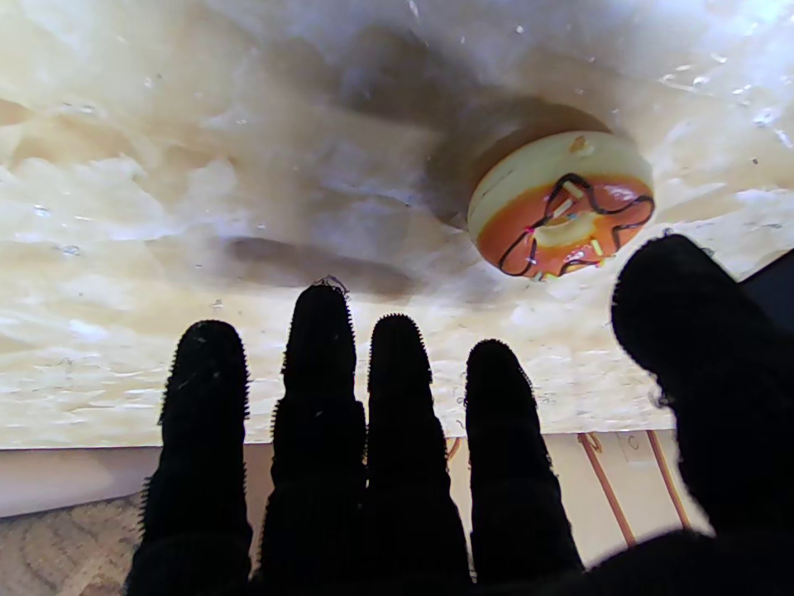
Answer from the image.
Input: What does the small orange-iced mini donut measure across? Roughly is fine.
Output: 5 cm
